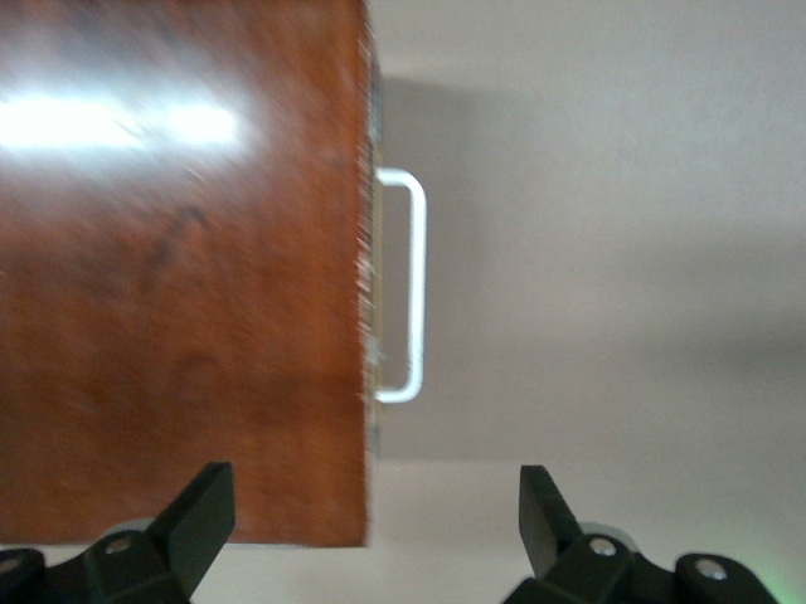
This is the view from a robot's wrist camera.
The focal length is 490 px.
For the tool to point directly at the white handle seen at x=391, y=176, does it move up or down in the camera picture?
Up.
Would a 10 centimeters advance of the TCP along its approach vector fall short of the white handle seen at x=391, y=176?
Yep.
